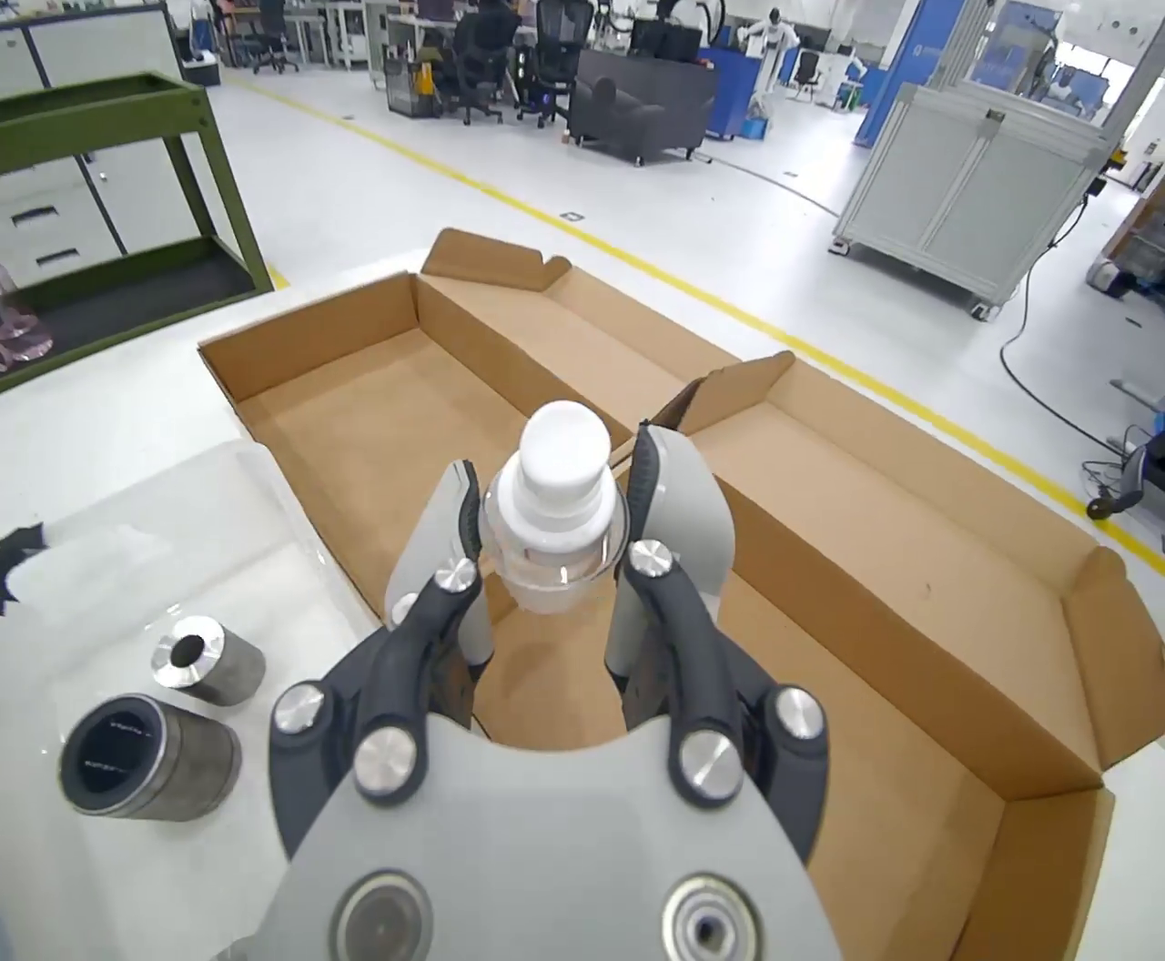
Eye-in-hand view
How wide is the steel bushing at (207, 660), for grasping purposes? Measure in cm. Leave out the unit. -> 4.0
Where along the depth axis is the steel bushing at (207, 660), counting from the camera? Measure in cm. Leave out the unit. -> 22.2
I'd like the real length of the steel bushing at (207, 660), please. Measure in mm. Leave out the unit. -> 60
